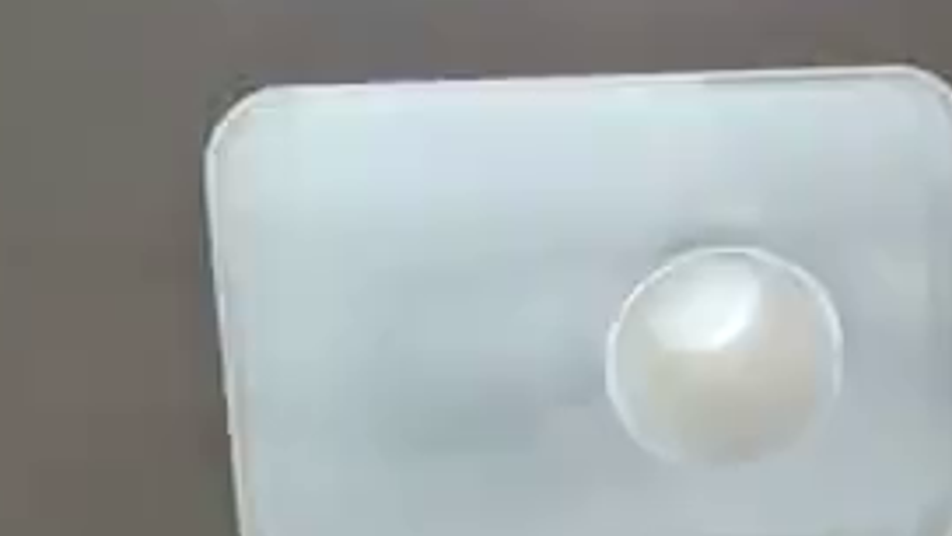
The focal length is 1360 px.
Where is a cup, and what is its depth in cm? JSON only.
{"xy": [722, 348], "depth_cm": 56.0}
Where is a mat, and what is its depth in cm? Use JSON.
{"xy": [407, 341], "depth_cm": 55.2}
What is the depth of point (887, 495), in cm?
57.6
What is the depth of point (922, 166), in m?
0.550
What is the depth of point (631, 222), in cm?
54.8
